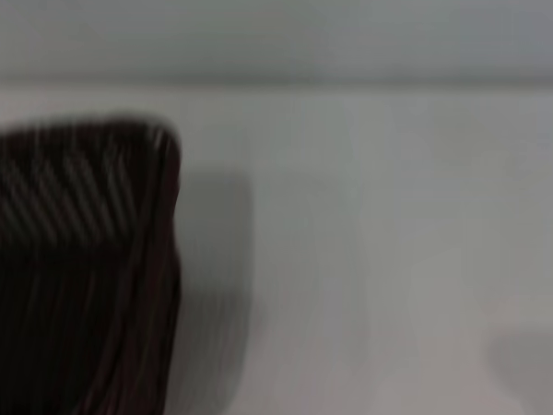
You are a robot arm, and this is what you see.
The estimated depth of the spot at (332,173) from the camera is 42.6 cm.
Between the spot at (538,385) and the spot at (291,229), the more distant from the lens is the spot at (291,229).
The scene depth at the spot at (346,282) is 36.1 cm.
The spot at (209,261) sits 39.3 cm from the camera.
